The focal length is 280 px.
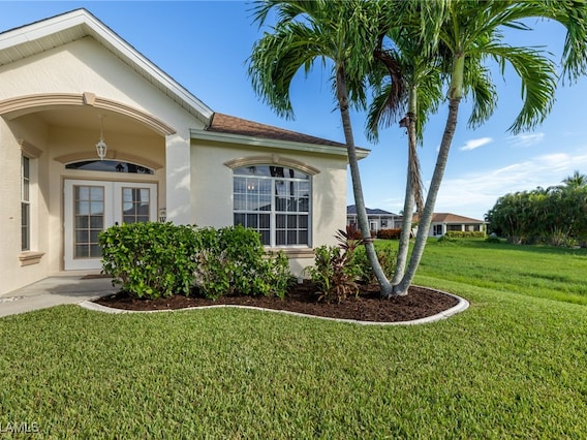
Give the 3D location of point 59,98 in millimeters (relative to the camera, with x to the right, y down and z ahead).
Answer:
(-5157, -2679, 6354)

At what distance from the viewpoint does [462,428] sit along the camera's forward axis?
2379 mm

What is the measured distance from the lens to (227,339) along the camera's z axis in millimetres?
4113

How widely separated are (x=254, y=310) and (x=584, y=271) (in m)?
15.5

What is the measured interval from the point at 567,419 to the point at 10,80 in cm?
1035

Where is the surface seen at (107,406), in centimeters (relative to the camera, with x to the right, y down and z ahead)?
(-170, 171, 263)

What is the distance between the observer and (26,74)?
6.21 m

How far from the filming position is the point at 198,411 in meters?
2.57

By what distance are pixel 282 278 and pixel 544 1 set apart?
696 centimetres

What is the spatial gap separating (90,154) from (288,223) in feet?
20.4

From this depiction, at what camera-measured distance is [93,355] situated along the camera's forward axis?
357 centimetres

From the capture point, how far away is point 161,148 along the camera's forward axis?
9.14 metres

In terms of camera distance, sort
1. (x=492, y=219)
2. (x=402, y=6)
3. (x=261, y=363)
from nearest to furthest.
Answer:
1. (x=261, y=363)
2. (x=402, y=6)
3. (x=492, y=219)

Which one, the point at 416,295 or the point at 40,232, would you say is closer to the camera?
the point at 416,295

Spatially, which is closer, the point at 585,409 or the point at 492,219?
the point at 585,409

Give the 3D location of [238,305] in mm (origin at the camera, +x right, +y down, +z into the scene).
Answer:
(-1126, 1746, 5827)

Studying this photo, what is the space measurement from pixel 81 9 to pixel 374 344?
8635mm

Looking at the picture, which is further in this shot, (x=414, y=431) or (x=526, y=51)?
(x=526, y=51)

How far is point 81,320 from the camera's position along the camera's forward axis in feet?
15.6

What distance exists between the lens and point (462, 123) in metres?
7.28

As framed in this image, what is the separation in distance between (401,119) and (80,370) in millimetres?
7453

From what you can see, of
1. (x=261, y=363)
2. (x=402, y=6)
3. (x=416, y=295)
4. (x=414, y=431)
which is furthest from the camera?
(x=416, y=295)

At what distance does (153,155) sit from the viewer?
9079mm
